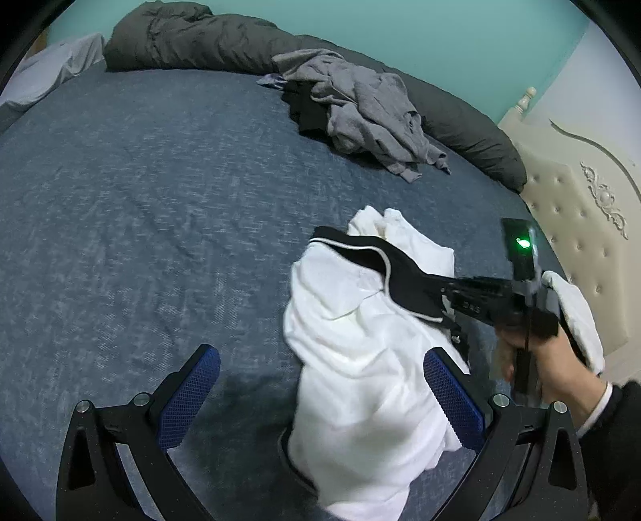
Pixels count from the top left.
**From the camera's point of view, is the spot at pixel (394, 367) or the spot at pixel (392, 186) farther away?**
The spot at pixel (392, 186) is farther.

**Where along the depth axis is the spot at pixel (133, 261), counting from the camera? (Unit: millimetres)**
Looks like 189mm.

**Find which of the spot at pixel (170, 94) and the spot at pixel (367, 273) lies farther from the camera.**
The spot at pixel (170, 94) is deeper.

